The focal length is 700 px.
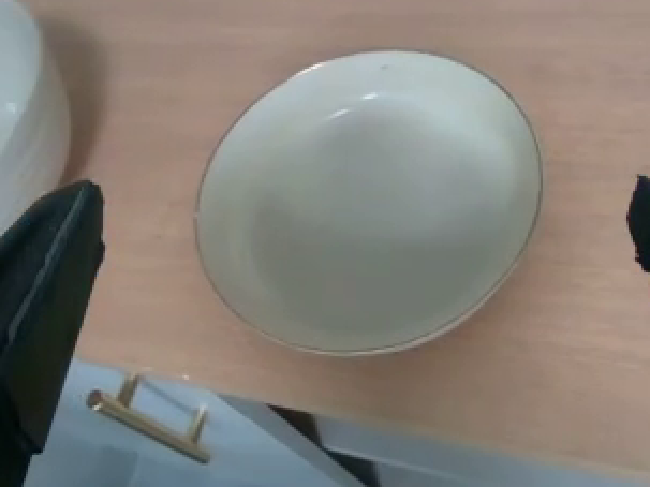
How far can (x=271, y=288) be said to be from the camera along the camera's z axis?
28.1cm

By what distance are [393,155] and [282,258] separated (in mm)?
65

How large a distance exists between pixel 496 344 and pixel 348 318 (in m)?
0.055

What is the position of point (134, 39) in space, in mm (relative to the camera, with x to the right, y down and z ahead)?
(-107, -115, 390)

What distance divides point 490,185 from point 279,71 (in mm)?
126

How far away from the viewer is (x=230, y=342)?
27.5 centimetres

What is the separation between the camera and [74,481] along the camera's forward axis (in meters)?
0.993

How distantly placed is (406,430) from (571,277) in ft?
0.261

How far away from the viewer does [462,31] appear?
0.326m

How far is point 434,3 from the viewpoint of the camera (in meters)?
0.340

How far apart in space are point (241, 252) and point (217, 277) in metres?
0.020

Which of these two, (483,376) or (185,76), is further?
(185,76)

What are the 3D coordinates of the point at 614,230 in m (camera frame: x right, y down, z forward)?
(0.106, -0.005, 0.256)

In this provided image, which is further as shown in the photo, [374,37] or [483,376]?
[374,37]

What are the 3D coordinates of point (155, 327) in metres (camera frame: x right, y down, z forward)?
(-0.069, 0.034, 0.287)

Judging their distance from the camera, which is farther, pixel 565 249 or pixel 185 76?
pixel 185 76

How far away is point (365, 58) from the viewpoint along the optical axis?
304 millimetres

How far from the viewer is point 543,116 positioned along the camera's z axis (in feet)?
0.949

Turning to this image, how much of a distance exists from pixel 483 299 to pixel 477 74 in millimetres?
94

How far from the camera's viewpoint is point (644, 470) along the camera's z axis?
216 millimetres

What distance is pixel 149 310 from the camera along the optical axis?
0.293m
